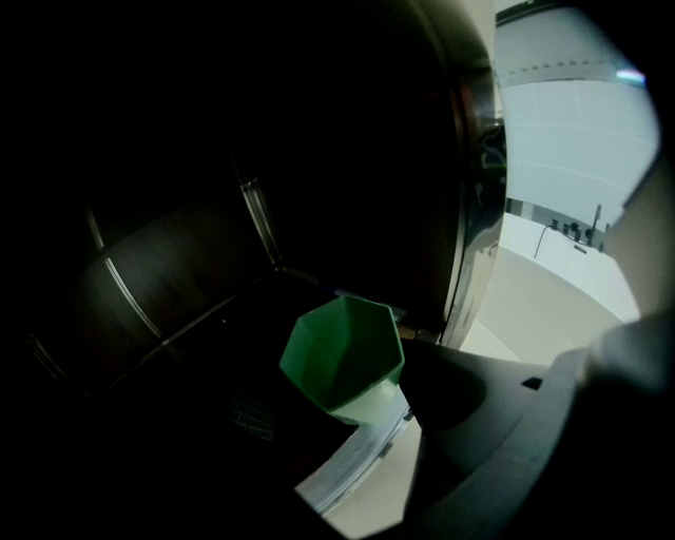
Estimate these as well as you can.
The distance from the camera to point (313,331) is 10 centimetres.
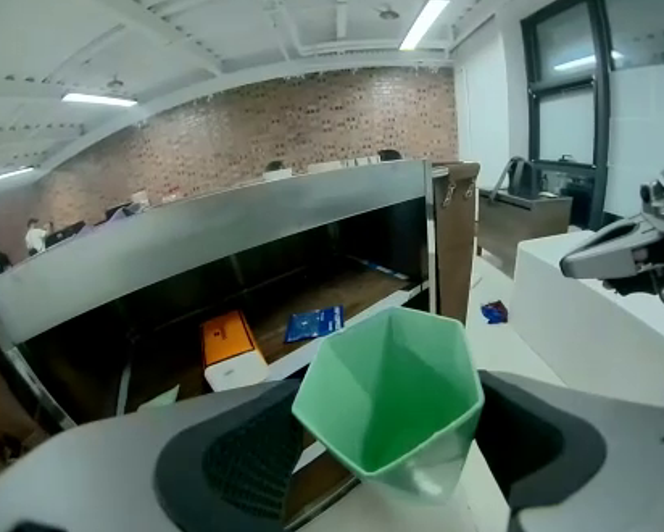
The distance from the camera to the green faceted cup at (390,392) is 10 centimetres.
